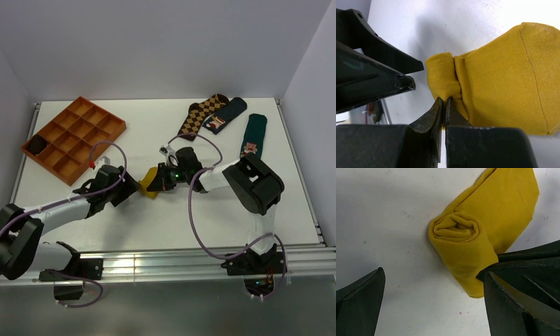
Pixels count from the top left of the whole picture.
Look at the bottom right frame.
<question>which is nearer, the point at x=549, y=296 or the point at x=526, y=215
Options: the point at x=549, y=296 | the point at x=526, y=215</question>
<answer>the point at x=549, y=296</answer>
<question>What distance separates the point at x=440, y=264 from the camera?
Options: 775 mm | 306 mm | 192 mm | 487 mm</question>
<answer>192 mm</answer>
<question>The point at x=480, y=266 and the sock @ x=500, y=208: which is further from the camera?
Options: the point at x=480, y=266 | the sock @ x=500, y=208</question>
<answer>the sock @ x=500, y=208</answer>
